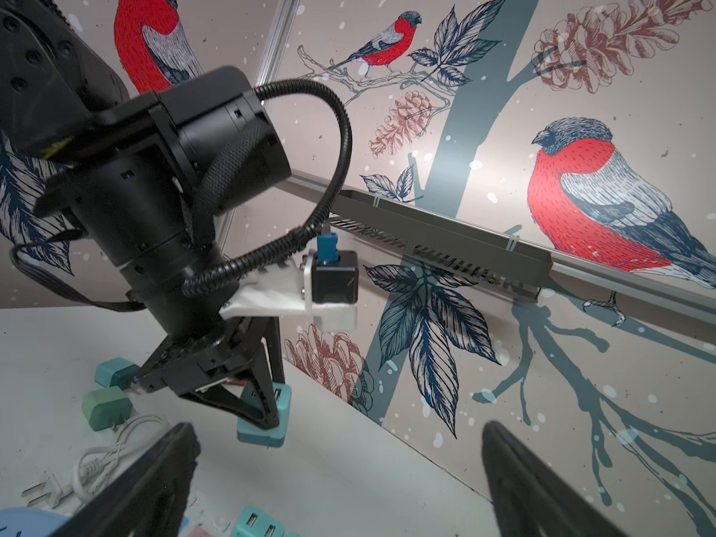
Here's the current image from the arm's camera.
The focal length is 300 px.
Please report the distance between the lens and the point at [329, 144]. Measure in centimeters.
79.0

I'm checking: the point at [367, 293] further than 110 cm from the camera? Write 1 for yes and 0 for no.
0

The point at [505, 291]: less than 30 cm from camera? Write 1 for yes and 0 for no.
0

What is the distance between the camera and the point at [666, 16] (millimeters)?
543

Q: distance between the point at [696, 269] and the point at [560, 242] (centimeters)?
17.8

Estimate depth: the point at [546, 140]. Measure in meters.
0.604

